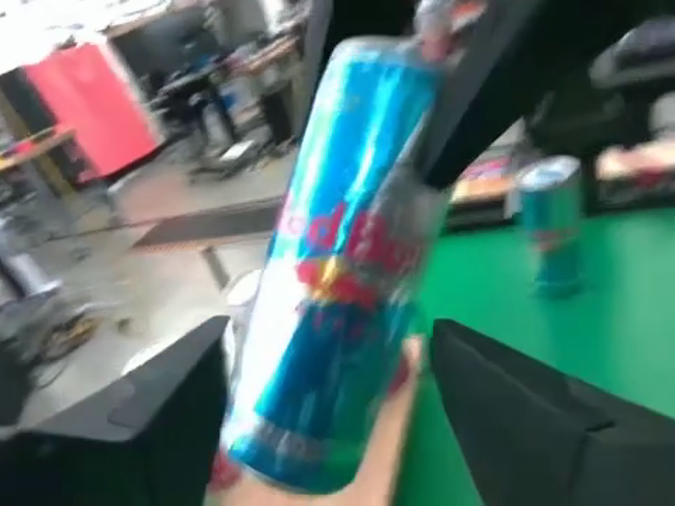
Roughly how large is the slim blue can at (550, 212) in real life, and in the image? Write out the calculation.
Actual size: about 14.1 cm
Opposite edges: (547, 159), (555, 294)
Size in the image = sqrt((555 - 547)^2 + (294 - 159)^2) = 135 px
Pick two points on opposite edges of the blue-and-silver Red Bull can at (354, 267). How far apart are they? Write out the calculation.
Actual size: about 4.3 cm
Opposite edges: (272, 243), (412, 285)
Size in the image = sqrt((412 - 272)^2 + (285 - 243)^2) = 146 px
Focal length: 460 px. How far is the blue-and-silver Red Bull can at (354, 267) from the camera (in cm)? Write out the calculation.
Depth = focal length * actual size / size in the image = 460 * 4.3 / 146 = 13.5 cm
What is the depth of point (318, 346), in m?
0.126
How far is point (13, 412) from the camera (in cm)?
222.9
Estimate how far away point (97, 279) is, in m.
3.378
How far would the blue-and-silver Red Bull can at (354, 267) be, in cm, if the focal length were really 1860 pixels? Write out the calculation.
Depth = focal length * actual size / size in the image = 1860 * 4.3 / 146 = 54.8 cm
